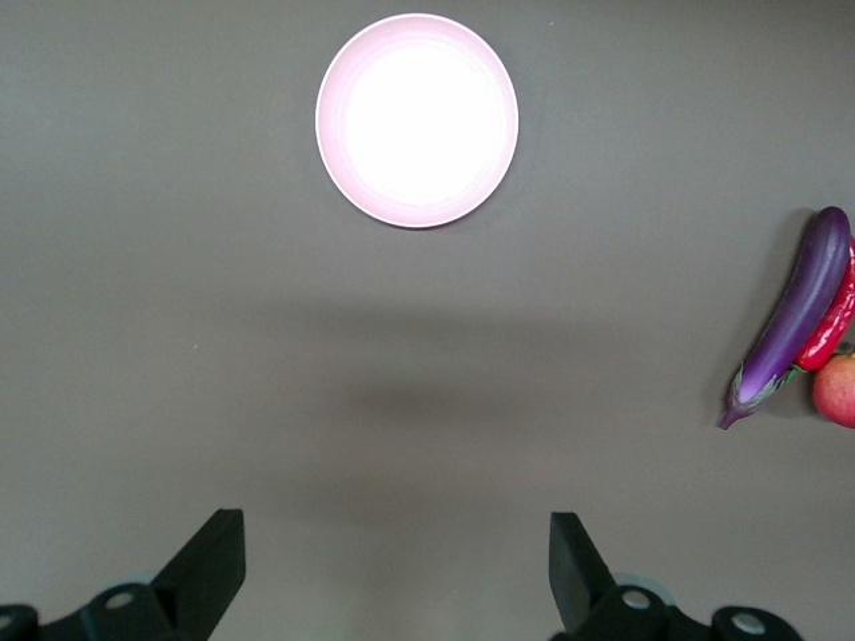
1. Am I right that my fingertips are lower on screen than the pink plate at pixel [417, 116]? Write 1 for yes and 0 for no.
1
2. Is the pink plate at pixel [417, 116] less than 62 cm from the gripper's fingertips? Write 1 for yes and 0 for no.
1
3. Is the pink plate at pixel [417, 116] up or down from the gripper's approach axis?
up
